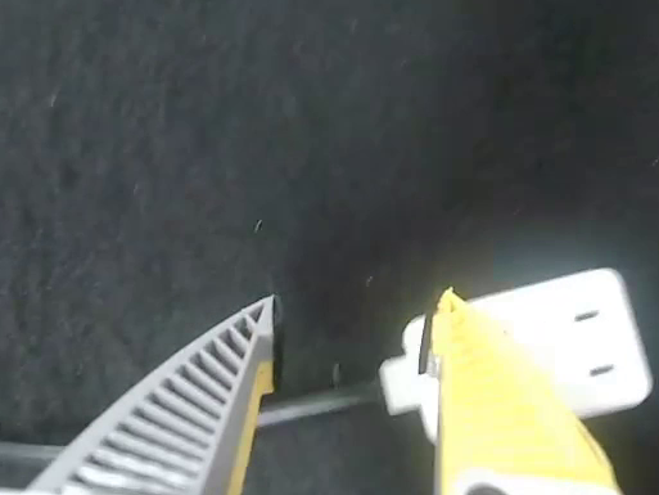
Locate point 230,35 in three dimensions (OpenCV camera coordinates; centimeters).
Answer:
(-2.8, -6.0, 16.4)

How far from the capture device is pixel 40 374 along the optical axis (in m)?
0.15

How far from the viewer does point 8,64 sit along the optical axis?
167 millimetres

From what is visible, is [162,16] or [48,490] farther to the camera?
[162,16]

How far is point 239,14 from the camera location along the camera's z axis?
16.4 centimetres

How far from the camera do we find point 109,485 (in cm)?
7.6

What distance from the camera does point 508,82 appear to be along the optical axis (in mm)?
157

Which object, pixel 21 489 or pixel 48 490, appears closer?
pixel 48 490

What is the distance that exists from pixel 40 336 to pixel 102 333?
1.6 cm

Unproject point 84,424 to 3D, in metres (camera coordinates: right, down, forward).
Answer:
(-0.063, 0.045, 0.152)

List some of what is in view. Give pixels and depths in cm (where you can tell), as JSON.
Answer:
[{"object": "thin black cord", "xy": [325, 404]}, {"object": "black table", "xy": [132, 100], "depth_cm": 16.3}, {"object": "white outlet socket", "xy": [555, 337], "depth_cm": 14.6}]

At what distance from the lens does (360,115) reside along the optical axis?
15.8 cm

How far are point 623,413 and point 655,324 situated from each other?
0.02 metres

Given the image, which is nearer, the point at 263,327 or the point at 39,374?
the point at 263,327

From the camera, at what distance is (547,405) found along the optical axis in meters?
0.09

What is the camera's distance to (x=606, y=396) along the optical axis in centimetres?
14.3

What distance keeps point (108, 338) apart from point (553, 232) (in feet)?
0.39

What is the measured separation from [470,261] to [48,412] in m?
0.12
